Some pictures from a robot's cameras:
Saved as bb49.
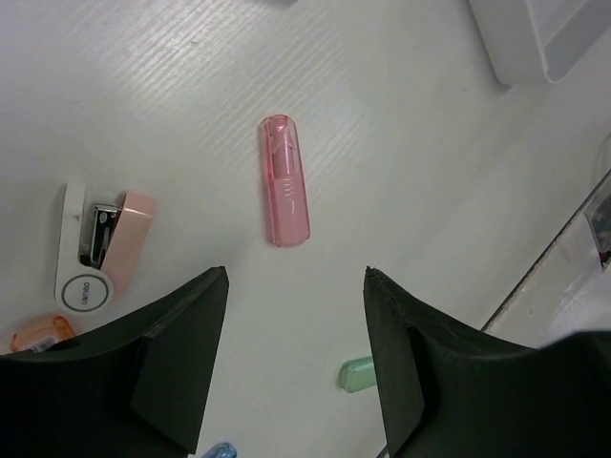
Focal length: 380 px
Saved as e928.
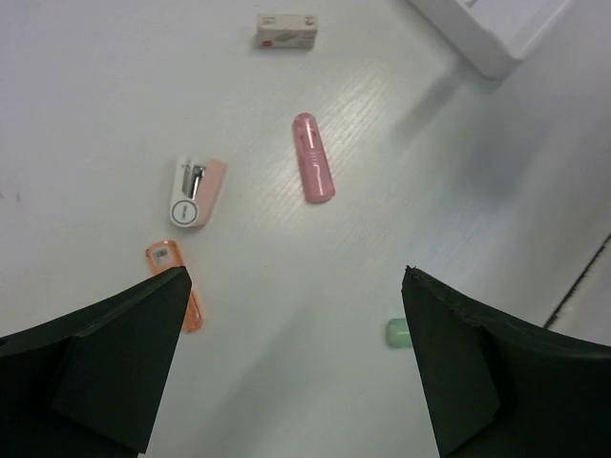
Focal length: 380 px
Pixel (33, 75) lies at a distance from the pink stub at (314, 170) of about 265 millimeters.
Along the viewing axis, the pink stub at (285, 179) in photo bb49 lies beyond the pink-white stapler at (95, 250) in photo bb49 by 45 millimeters.
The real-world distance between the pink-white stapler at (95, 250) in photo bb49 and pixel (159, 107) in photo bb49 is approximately 82 millimeters.
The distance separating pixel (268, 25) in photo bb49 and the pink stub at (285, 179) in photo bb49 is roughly 89 millimeters.
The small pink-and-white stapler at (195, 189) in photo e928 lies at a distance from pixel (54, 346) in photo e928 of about 262 millimeters.
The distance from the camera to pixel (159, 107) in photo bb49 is 200 millimeters.
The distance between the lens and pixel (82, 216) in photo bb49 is 177 millimeters.
